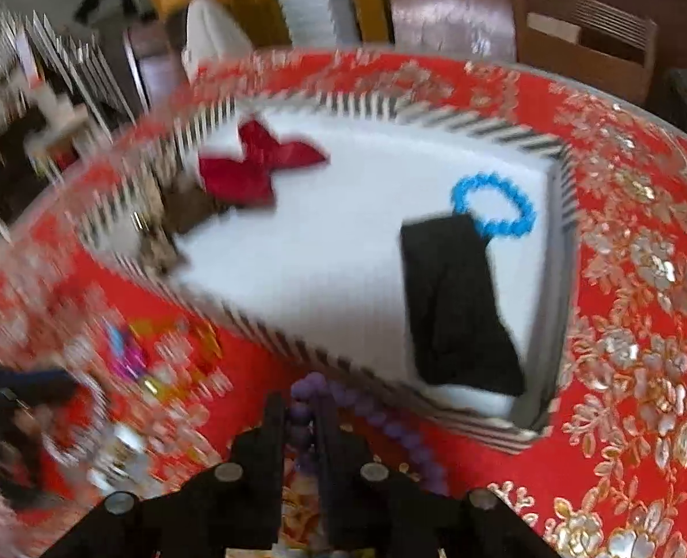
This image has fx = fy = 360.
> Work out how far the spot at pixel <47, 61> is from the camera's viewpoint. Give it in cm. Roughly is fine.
167
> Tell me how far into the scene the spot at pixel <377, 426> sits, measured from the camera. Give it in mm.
150
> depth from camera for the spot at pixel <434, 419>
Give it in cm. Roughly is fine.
14
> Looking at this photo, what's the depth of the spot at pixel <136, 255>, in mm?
246
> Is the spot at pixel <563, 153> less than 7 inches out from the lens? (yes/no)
no
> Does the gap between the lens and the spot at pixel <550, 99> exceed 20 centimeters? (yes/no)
yes
